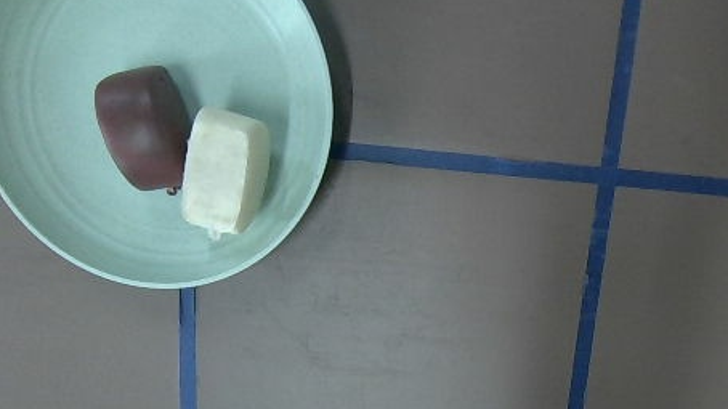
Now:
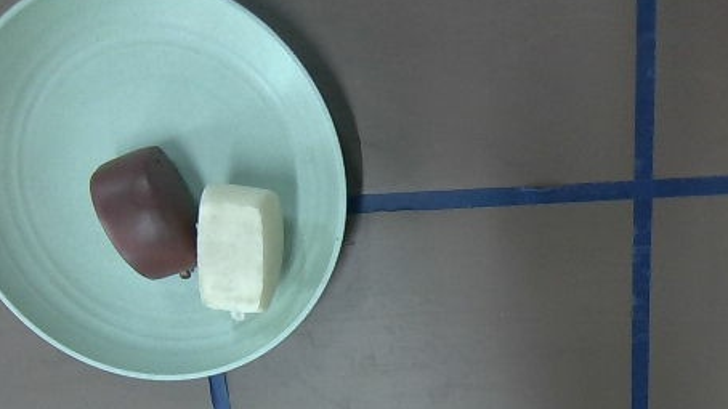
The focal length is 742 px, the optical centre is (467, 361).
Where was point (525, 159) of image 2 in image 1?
[502, 132]
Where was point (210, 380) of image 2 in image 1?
[181, 294]
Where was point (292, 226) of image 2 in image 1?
[278, 162]
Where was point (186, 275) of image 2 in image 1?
[173, 191]
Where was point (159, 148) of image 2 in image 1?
[165, 69]
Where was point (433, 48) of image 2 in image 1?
[432, 17]
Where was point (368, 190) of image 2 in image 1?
[353, 139]
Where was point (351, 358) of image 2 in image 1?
[316, 295]
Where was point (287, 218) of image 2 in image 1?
[275, 153]
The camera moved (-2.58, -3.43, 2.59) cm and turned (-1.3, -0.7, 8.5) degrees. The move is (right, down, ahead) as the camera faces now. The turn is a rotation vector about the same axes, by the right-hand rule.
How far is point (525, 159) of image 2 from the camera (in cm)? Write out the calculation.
Match in image 1: (502, 132)
Lens distortion: small
Without the rotation = (502, 132) rotated by (1.3, 0.7, -8.5) degrees = (476, 110)
Disparity in x = 476 - 525 = -49 px
Pixels from centre = 476 - 467 = 9 px
Depth = (focal length * move right - pixels from centre * move ahead) / disparity = (742 * (-2.58) - 9 * 2.59) / (-49) = (-1914.36 - 23.31) / (-49) = -1937.67 / (-49) = 39.5 cm
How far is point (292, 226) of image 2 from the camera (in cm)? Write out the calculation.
Match in image 1: (278, 162)
Lens distortion: small
Without the rotation = (278, 162) rotated by (1.3, 0.7, -8.5) degrees = (258, 174)
Disparity in y = 174 - 226 = -52 px
Pixels from centre = 174 - 361 = -187 px
Depth = (focal length * move down - pixels from centre * move ahead) / disparity = (742 * (-3.43) - (-187) * 2.59) / (-52) = (-2545.06 - (-484.33)) / (-52) = -2060.73 / (-52) = 39.6 cm
